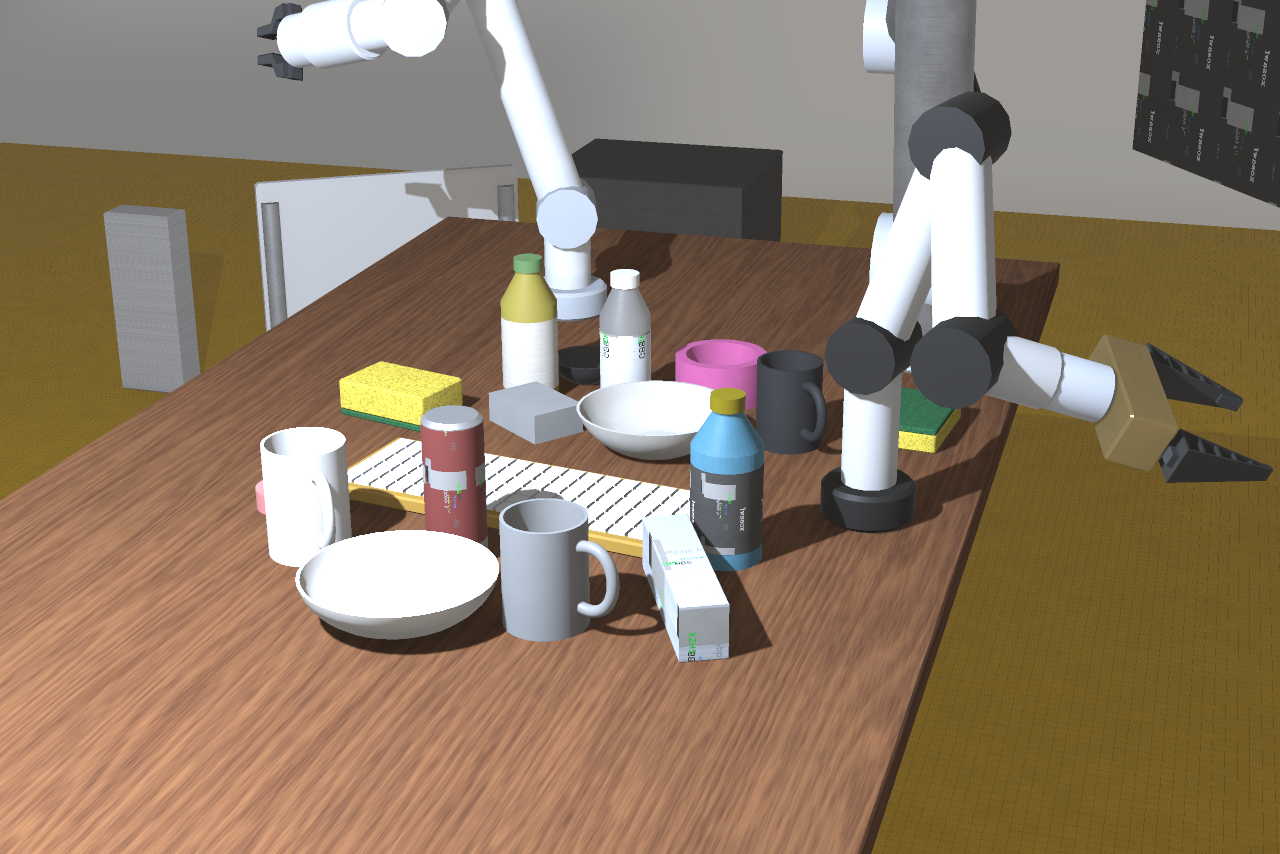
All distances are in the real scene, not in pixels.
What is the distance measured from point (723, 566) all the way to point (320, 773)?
1.430 ft

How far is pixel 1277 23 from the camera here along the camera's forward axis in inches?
237.71

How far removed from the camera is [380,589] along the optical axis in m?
1.544

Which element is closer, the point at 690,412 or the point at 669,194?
the point at 690,412

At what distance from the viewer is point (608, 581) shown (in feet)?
4.727

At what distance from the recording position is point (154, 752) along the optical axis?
1313mm

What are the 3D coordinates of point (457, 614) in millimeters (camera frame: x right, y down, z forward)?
(-142, 146, 1443)

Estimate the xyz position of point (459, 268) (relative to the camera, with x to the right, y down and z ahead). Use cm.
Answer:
(-23.9, -21.0, 245.5)

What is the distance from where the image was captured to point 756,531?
1.586m

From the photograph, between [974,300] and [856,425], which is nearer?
[974,300]

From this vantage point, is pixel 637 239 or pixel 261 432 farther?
pixel 637 239

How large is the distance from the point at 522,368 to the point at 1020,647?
1.596m

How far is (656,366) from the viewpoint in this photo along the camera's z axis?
82.03 inches

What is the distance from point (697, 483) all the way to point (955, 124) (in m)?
0.365

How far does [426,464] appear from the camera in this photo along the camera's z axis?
5.127 ft

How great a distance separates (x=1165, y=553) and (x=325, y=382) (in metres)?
2.117

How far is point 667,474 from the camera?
5.866 ft
